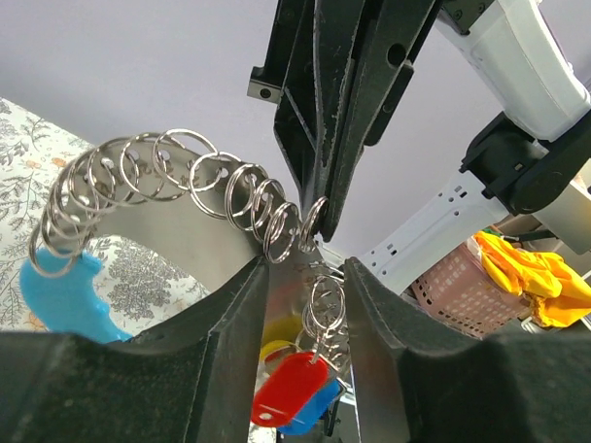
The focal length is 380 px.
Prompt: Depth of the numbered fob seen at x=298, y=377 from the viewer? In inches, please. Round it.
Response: 7

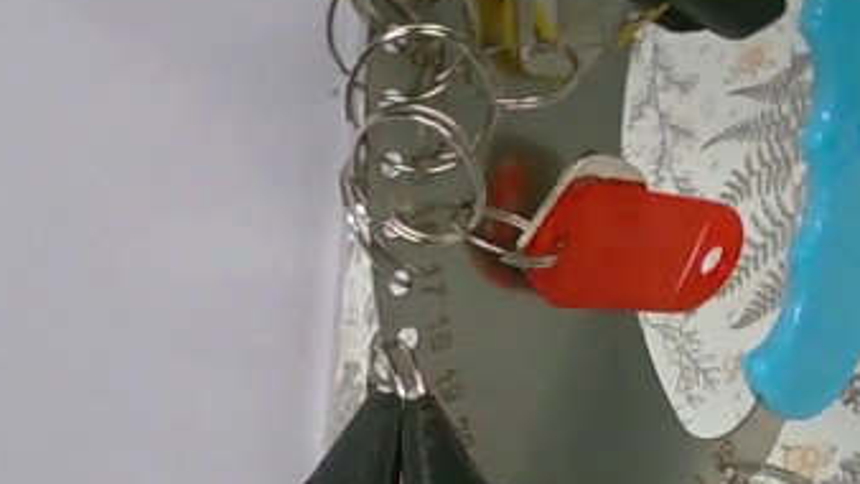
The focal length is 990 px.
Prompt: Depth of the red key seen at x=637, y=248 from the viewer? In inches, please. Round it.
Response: 6

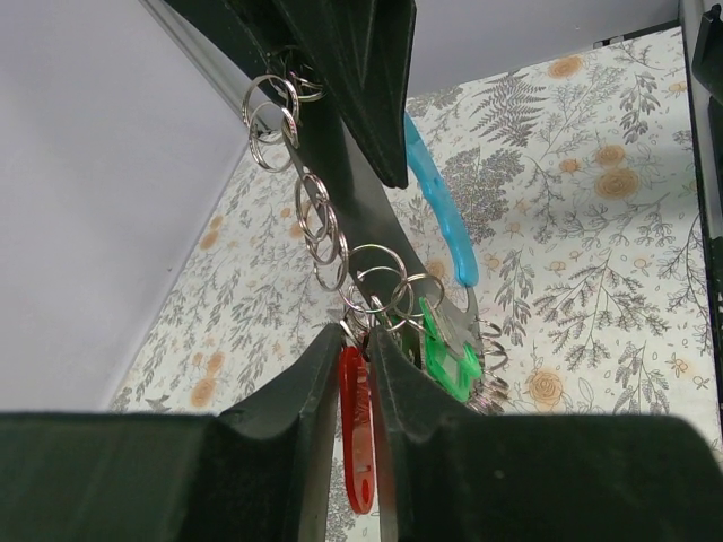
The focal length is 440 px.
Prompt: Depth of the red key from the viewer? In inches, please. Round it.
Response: 5

